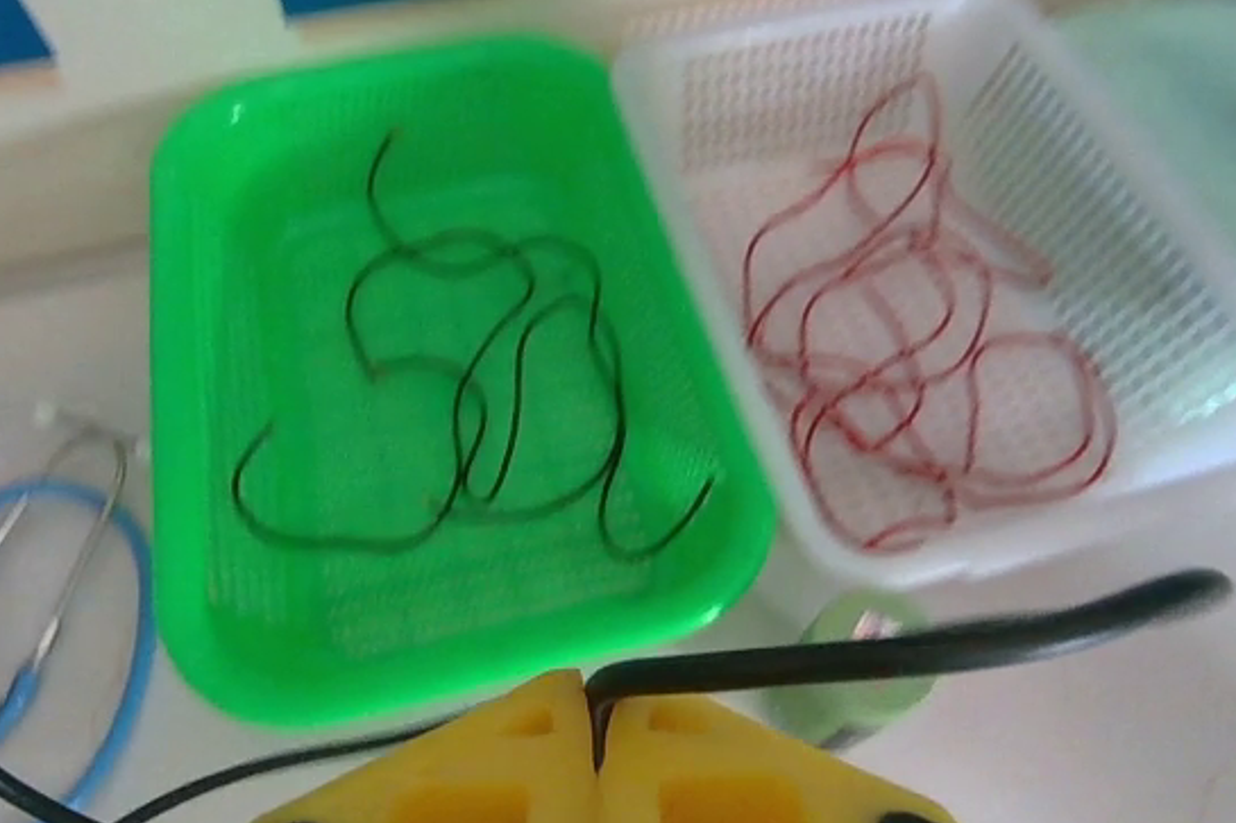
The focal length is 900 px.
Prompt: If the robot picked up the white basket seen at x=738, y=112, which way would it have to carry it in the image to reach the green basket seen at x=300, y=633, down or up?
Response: down

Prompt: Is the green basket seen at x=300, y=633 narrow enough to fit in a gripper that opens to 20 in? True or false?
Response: true

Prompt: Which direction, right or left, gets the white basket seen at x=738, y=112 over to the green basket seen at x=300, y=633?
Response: left

